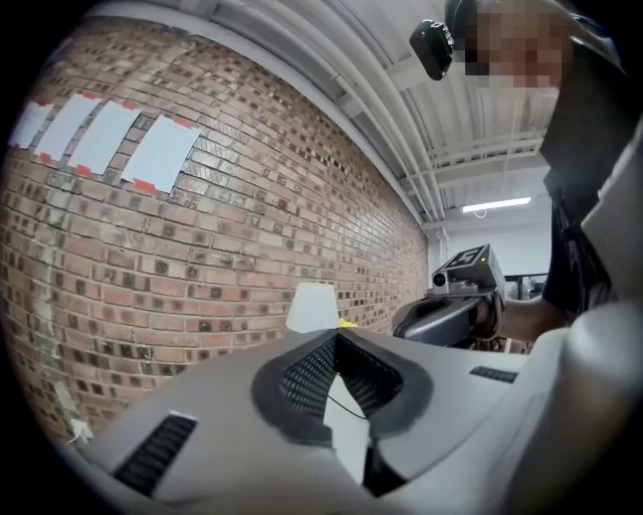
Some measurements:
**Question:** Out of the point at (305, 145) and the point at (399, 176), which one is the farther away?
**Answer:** The more distant is the point at (399, 176).

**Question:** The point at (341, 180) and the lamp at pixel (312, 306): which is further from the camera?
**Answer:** The point at (341, 180), it's more distant.

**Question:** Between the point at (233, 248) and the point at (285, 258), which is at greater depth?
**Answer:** Looks like the point at (285, 258).

